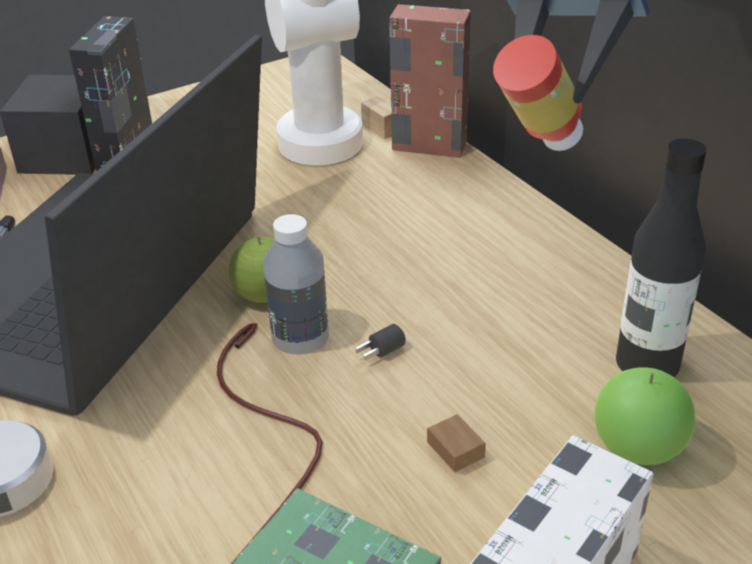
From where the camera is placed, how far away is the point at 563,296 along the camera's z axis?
1.03 metres

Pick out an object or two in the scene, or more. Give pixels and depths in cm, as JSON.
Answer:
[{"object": "bottle", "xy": [665, 268], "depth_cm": 84.9}, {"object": "block", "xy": [377, 116], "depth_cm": 129.7}]

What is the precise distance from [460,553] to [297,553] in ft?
0.45

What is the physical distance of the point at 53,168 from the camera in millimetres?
1249

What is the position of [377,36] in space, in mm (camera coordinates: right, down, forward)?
(2, -368, 1506)

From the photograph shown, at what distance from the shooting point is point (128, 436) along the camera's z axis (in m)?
0.89

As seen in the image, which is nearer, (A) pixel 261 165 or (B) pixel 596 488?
(B) pixel 596 488

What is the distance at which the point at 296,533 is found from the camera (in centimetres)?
73.2

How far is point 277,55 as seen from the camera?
3.16 meters

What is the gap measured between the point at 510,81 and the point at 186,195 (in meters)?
0.42

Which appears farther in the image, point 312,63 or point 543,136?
point 312,63

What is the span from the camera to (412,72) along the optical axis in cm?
120.7

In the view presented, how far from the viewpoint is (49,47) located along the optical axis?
3.25m

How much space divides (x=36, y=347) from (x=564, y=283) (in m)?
0.54

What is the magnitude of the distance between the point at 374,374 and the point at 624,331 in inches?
9.24

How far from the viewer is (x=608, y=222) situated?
118.4cm

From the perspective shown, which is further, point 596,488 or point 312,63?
point 312,63

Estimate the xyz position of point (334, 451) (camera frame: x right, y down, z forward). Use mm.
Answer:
(-36, 147, 869)
